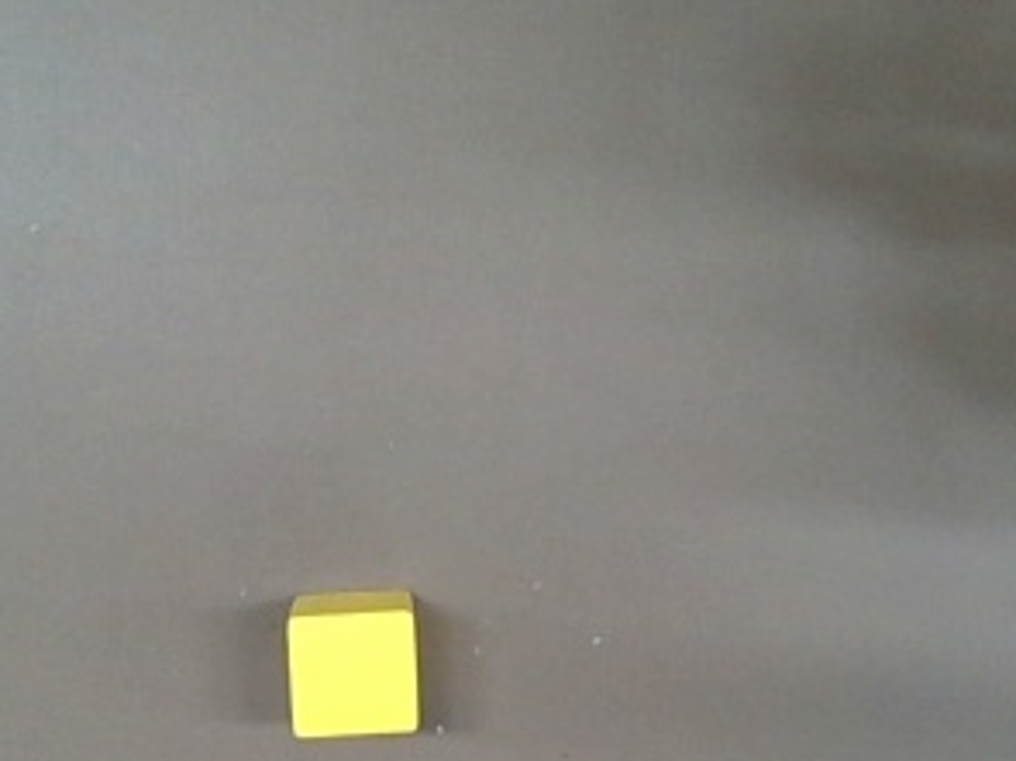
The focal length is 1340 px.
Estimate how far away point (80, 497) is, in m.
0.567
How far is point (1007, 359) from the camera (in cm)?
55.1
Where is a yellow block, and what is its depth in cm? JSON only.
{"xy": [349, 642], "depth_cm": 52.3}
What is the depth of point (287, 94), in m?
0.541
